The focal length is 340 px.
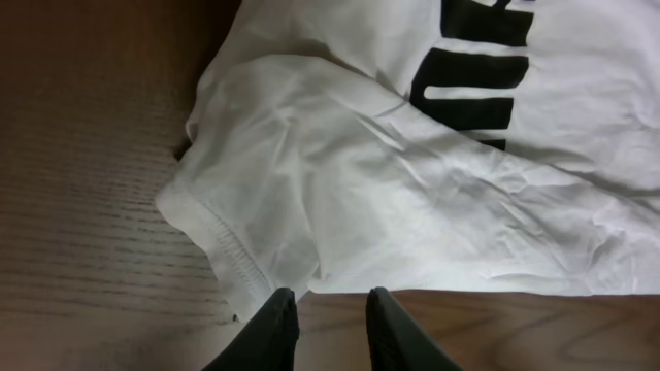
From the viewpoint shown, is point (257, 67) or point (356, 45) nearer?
point (257, 67)

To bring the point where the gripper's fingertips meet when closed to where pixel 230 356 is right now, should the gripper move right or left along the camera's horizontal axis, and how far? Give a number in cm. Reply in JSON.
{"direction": "left", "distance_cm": 1.7}

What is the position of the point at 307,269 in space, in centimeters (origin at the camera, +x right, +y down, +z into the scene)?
(-1.3, 4.5, 18.1)

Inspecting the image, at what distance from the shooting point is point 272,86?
0.154 meters

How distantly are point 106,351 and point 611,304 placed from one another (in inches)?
17.37

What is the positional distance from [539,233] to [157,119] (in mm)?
259

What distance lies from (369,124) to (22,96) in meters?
0.160

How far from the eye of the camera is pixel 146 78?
16.1 cm

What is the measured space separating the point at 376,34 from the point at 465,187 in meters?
0.105

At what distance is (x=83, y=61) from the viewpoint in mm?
151

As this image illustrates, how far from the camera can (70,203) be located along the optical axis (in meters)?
0.165

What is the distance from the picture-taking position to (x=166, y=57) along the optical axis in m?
0.161

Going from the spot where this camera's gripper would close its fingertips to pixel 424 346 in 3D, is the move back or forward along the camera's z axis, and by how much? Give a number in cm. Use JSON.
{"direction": "back", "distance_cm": 3.4}

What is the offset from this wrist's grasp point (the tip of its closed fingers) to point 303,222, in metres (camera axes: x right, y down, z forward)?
(-0.014, -0.015, 0.081)

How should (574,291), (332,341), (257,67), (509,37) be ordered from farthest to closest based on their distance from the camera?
(574,291) → (332,341) → (509,37) → (257,67)

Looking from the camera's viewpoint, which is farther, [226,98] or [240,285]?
[240,285]

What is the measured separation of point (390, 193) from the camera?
0.183m

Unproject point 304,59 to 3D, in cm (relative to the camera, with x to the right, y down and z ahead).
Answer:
(-1.3, -6.0, 15.9)

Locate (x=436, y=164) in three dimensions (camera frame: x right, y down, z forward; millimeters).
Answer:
(60, -13, 194)

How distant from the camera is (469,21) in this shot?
200mm

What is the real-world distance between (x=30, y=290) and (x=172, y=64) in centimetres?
13.7

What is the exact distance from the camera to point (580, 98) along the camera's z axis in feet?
0.814

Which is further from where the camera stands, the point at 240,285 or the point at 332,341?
the point at 332,341

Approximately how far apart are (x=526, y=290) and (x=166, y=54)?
11.63 inches

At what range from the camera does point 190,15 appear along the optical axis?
15.9 centimetres

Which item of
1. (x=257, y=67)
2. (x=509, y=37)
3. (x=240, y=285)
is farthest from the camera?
(x=509, y=37)

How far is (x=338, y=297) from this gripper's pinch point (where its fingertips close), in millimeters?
143
